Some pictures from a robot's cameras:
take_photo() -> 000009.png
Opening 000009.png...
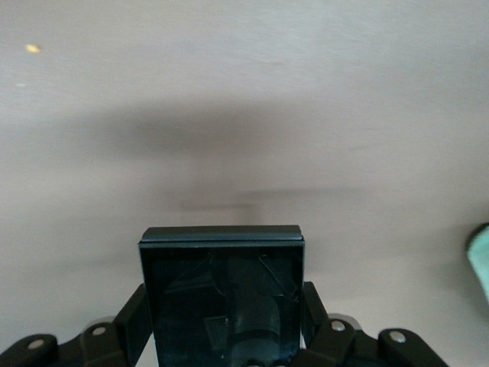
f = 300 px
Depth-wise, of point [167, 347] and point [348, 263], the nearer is point [167, 347].
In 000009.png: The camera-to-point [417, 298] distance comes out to 211 millimeters.
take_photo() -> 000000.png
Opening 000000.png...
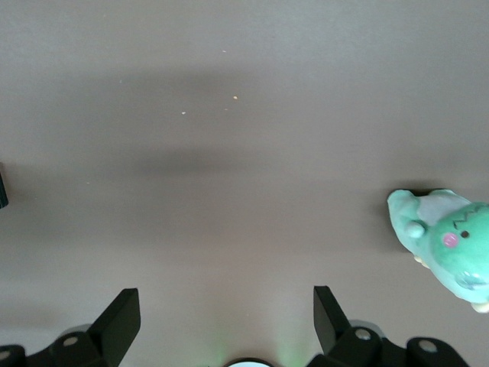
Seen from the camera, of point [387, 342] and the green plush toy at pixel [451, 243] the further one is the green plush toy at pixel [451, 243].
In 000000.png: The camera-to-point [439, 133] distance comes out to 435 millimeters.
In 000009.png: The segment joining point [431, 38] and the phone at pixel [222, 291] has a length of 171 millimeters.
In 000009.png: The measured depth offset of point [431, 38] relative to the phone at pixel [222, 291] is 27 millimeters.
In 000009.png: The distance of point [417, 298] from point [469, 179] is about 91 millimeters.
